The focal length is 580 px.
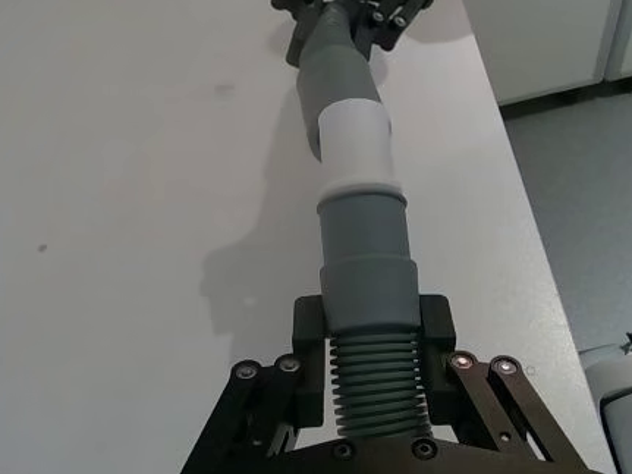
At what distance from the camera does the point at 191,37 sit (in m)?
0.538

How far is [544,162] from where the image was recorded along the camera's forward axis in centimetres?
136.1

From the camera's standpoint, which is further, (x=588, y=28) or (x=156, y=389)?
(x=588, y=28)

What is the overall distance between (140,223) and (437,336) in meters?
0.278

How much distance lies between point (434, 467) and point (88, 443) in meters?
0.222

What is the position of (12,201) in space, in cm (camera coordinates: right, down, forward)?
(-21.0, -2.4, 41.2)

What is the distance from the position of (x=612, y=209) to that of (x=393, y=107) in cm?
100.9

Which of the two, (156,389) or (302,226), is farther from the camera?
(302,226)

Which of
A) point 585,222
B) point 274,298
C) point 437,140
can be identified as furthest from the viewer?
point 585,222

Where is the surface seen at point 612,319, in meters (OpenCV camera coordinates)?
(0.570, 0.158, 1.070)

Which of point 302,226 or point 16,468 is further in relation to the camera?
point 302,226

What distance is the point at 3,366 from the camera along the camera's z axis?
32.0cm

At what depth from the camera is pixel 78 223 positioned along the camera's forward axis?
39.3cm

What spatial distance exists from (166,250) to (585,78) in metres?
1.330

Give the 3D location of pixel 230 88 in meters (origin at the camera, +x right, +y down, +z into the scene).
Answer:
(-0.069, -0.121, 0.482)

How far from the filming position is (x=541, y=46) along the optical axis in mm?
1301

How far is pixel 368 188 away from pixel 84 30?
0.487 metres

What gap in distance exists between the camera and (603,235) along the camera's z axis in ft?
3.937

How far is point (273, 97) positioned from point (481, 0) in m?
0.906

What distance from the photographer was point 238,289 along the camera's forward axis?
13.58 inches

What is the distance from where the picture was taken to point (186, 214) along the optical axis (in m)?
0.391

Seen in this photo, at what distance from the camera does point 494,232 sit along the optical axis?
347 millimetres

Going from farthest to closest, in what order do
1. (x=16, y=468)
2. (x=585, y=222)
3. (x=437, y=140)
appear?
1. (x=585, y=222)
2. (x=437, y=140)
3. (x=16, y=468)
